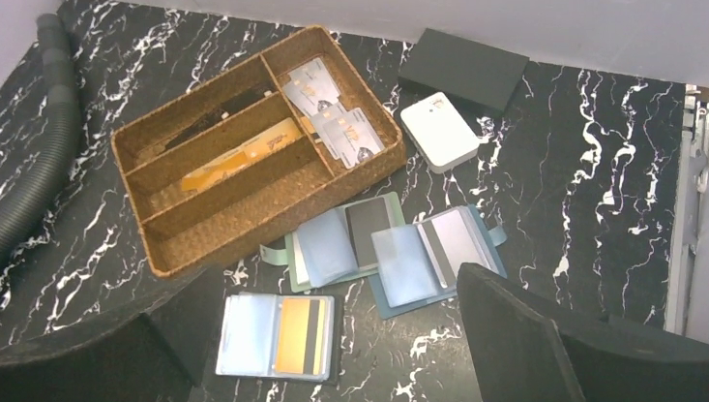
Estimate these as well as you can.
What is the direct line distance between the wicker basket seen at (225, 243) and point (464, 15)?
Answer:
roughly 0.455 meters
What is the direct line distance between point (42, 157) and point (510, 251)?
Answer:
roughly 0.693 meters
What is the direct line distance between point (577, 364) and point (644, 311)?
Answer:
roughly 0.493 meters
